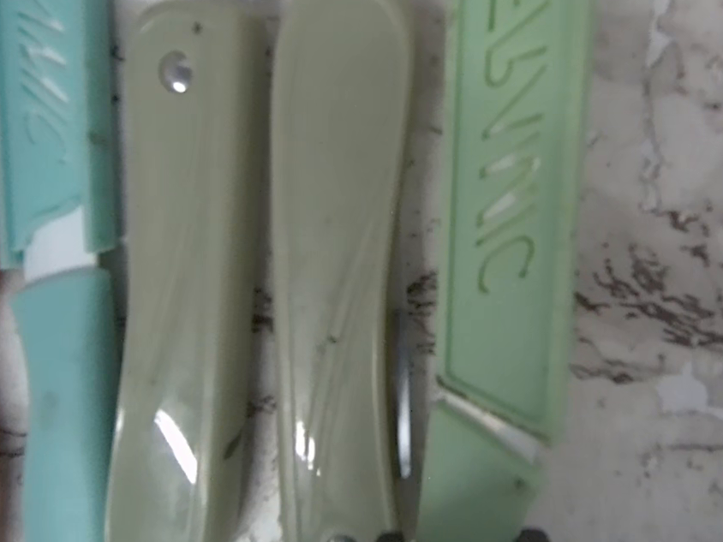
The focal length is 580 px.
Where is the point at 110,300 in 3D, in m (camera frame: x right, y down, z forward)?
(-0.045, 0.005, 0.115)

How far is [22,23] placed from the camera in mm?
106

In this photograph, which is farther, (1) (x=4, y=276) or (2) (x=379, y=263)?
(1) (x=4, y=276)

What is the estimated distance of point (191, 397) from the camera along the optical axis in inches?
4.16

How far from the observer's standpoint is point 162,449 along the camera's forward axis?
10.9 cm

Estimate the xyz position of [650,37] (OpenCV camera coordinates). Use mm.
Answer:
(46, -34, 84)

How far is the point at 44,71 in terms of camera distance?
0.11 meters

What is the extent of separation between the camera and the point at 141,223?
0.10 meters

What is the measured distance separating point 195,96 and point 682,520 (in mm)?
106

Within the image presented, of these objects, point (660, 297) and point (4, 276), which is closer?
point (660, 297)

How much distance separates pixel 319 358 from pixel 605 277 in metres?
0.05

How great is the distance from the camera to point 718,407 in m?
0.09

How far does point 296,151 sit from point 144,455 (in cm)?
5.8

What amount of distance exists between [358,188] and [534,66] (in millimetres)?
32

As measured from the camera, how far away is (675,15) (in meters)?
0.08

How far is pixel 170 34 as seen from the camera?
0.10m

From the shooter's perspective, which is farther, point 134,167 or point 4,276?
point 4,276

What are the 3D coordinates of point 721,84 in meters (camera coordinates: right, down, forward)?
(0.057, -0.027, 0.082)

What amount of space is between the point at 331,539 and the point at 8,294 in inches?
3.04

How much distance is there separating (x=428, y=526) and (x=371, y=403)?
0.067ft

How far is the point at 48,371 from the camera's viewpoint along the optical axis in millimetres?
115
